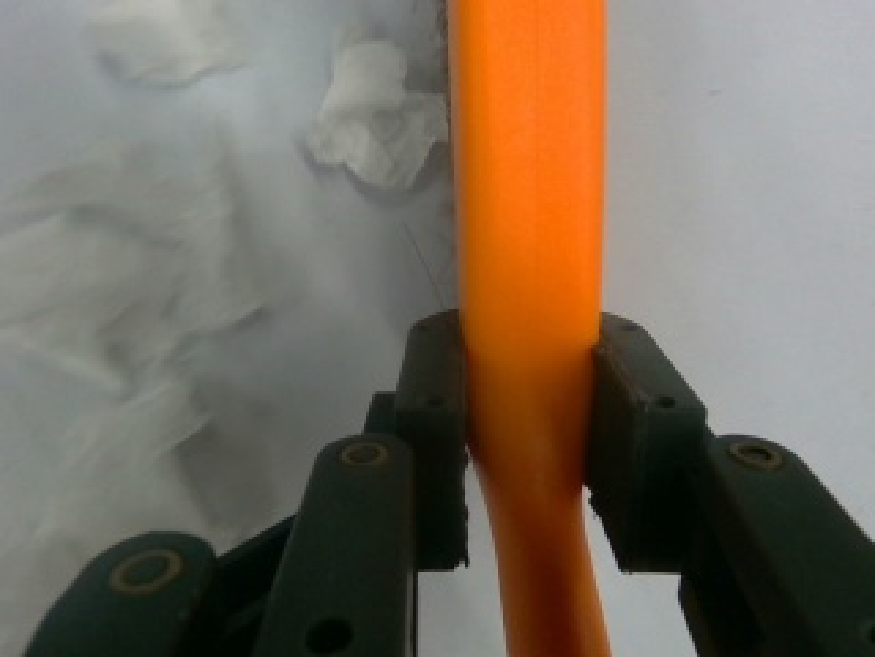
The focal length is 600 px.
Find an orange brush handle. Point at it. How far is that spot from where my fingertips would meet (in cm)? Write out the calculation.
Where the fingertips would meet: at (516, 362), depth ≈ 11.2 cm
Orange brush handle: at (529, 50), depth ≈ 8.2 cm
Ahead = object depth - fingertip depth = 8.2 - 11.2 = -3.0 cm
Right of the fingertips ≈ -0.1 cm
Down from the fingertips ≈ -4.5 cm
Straight-line distance = sqrt(ahead^2 + right^2 + down^2) = sqrt((-3.0)^2 + (-0.1)^2 + (-4.5)^2) = 5.4 cm
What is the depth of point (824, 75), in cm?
17.4
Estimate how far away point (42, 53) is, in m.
0.14
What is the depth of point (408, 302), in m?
0.15
